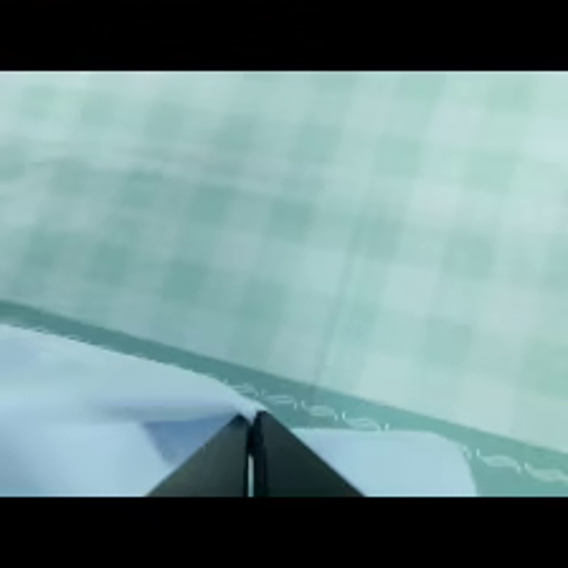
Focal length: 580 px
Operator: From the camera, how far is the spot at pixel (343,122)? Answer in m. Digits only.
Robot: 0.532
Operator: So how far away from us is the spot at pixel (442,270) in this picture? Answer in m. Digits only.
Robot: 0.479
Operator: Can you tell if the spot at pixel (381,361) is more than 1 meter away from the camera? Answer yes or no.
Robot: no
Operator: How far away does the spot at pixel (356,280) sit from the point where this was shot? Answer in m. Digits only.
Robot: 0.493
